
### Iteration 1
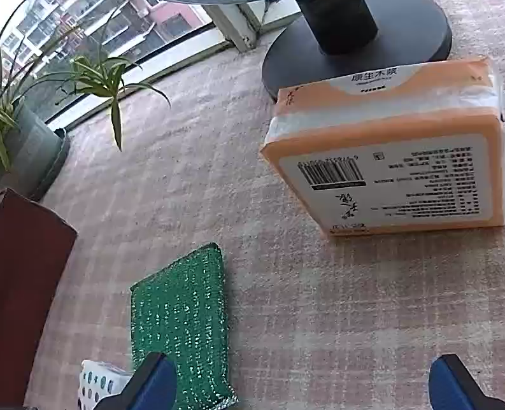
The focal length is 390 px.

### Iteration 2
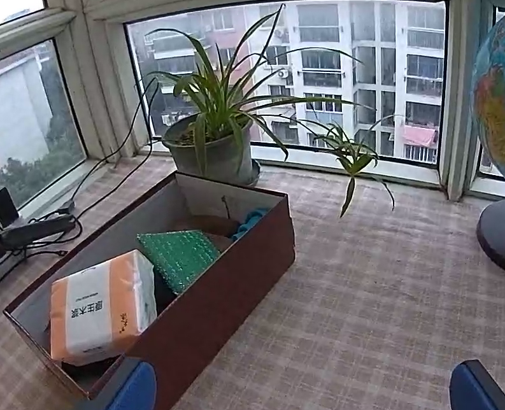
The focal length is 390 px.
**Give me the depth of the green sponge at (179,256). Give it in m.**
approximately 0.420 m

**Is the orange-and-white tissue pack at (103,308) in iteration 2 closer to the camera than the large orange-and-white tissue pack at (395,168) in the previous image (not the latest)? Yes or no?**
no

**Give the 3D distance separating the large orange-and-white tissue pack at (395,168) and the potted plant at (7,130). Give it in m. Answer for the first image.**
approximately 0.535 m

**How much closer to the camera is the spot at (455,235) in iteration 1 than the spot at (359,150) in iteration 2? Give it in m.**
0.382 m

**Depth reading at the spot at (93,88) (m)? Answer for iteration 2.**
approximately 0.791 m

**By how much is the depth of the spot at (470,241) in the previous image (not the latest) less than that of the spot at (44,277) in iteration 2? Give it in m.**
0.220 m

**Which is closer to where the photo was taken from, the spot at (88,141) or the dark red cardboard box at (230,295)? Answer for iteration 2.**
the dark red cardboard box at (230,295)

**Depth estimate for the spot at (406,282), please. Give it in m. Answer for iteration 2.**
approximately 0.446 m

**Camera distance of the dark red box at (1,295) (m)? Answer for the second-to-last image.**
approximately 0.334 m

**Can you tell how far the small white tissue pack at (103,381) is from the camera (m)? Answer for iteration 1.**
approximately 0.219 m

